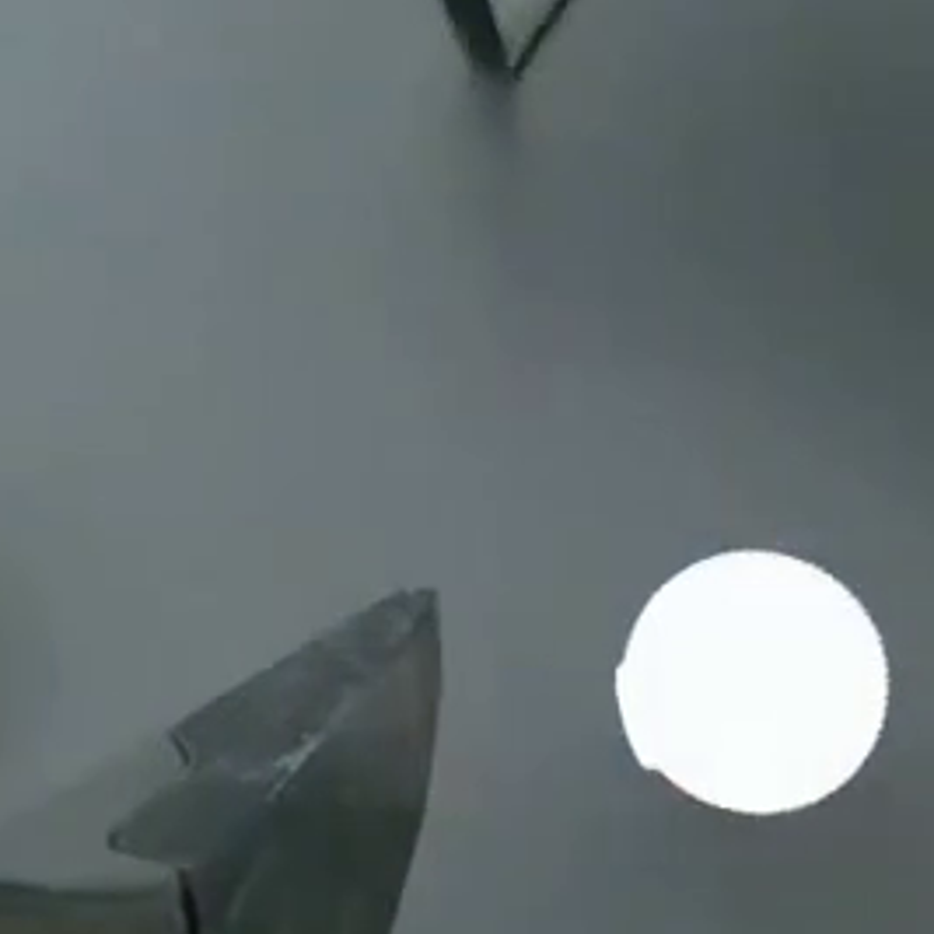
The standing orange bottle is roughly 27 millimeters across.
The standing orange bottle has a depth from the camera of 115 millimeters.
